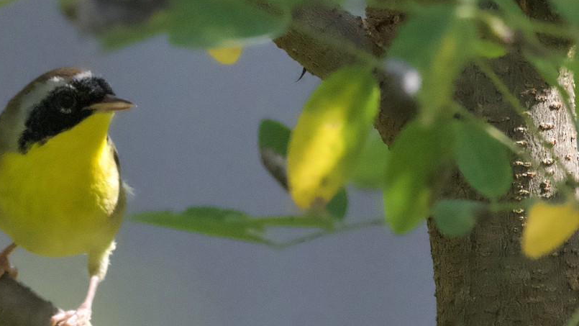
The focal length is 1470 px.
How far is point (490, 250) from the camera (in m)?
0.557
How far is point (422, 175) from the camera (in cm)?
39.3
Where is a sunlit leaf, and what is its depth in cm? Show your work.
Location: (331, 134)
Edges: (298, 205), (360, 67)
Size in pixels = √((360 - 298)² + (205 - 67)²) = 151 px
Real size ≈ 4.0 cm
Depth = focal length · real size / size in pixels = 1470 · 4.0 / 151 = 38.9 cm
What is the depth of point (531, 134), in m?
0.553
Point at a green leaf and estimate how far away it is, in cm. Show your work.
Location: (225, 222)
Edges: (129, 216), (329, 225)
Size in pixels = √((329 - 129)² + (225 - 216)²) = 200 px
Real size ≈ 5.7 cm
Depth = focal length · real size / size in pixels = 1470 · 5.7 / 200 = 41.9 cm
